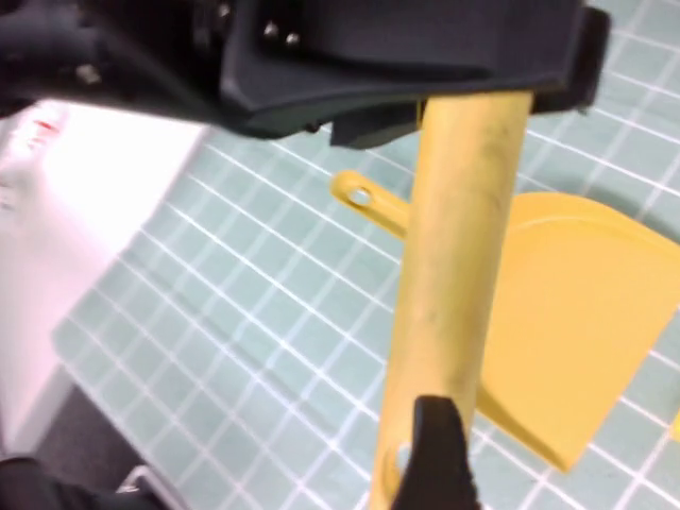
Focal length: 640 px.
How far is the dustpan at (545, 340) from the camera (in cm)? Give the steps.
Actual size ≈ 18.6 cm
Endpoints: (498, 425), (618, 212)
Size in the image = √((618 − 498)² + (425 − 212)²) = 244 px
Depth = focal length × actual size / size in the image = 640 × 18.6 / 244 = 48.8 cm
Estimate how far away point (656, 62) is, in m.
0.528
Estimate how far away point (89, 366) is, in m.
0.664
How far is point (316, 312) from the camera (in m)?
0.575
